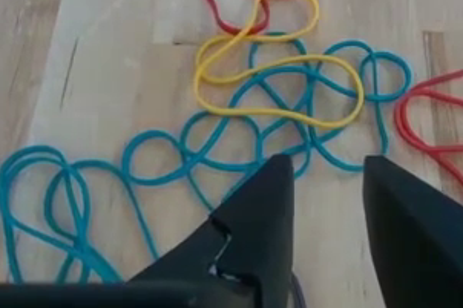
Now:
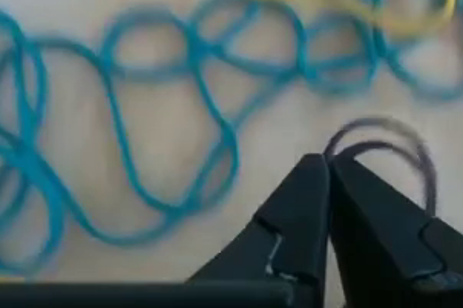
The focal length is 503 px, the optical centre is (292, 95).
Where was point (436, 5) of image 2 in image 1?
[351, 100]
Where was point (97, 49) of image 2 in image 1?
[119, 166]
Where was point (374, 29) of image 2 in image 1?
[309, 125]
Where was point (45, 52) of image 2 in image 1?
[83, 172]
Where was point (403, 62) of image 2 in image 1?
[331, 148]
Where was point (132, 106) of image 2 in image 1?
[148, 203]
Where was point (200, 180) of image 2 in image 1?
hidden
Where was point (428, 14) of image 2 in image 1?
[346, 108]
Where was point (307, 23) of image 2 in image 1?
[262, 127]
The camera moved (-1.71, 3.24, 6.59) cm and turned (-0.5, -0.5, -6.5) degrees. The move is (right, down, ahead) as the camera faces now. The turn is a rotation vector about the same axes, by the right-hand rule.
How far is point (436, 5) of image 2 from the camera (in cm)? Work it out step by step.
Same point in image 1: (351, 100)
Lens distortion: small
Corrected for the turn = (351, 100) rotated by (0.5, 0.5, 6.5) degrees = (355, 103)
Disparity in y = 103 − 5 = 98 px
Pixels from centre = 103 − 95 = 8 px
Depth = (focal length × move down − pixels from centre × move ahead) ÷ disparity = (503 × 3.24 − 8 × 6.59) ÷ 98 = (1629.72 − 52.72) ÷ 98 = 1577 ÷ 98 = 16.1 cm
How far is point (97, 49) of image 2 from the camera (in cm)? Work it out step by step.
Same point in image 1: (119, 166)
Lens distortion: small
Corrected for the turn = (119, 166) rotated by (0.5, 0.5, 6.5) degrees = (117, 142)
Disparity in y = 142 − 49 = 93 px
Pixels from centre = 142 − 95 = 47 px
Depth = (focal length × move down − pixels from centre × move ahead) ÷ disparity = (503 × 3.24 − 47 × 6.59) ÷ 93 = (1629.72 − 309.73) ÷ 93 = 1319.99 ÷ 93 = 14.2 cm
